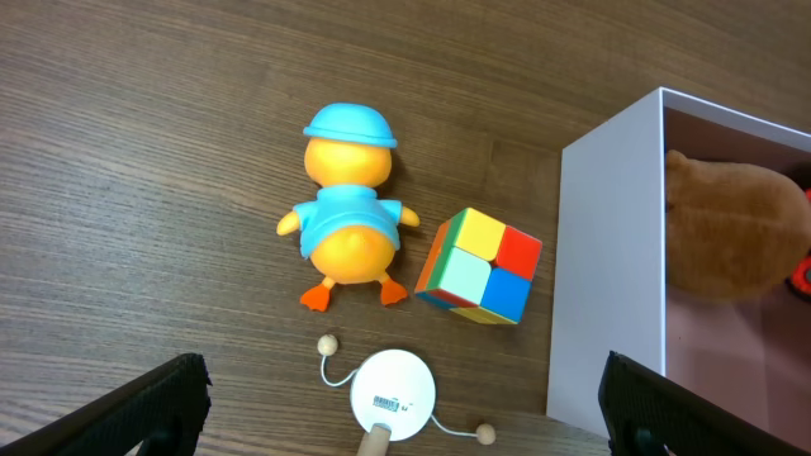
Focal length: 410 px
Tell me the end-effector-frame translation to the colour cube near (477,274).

Right by 1.5 inches / down by 1.8 inches / forward by 4.6 inches.

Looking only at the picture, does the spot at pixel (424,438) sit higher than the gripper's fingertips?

No.

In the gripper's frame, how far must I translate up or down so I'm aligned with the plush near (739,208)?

Down by 1.1 inches.

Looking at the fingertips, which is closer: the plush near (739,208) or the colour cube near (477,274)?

The colour cube.

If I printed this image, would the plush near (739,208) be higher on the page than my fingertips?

Yes.

